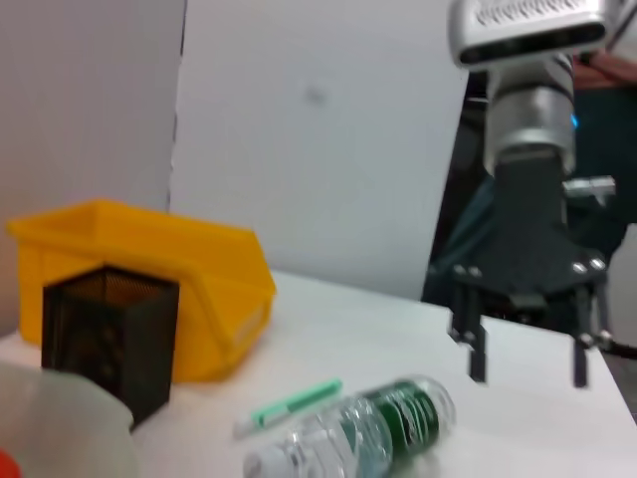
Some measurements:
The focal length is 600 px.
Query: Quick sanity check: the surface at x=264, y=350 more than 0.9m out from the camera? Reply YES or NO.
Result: NO.
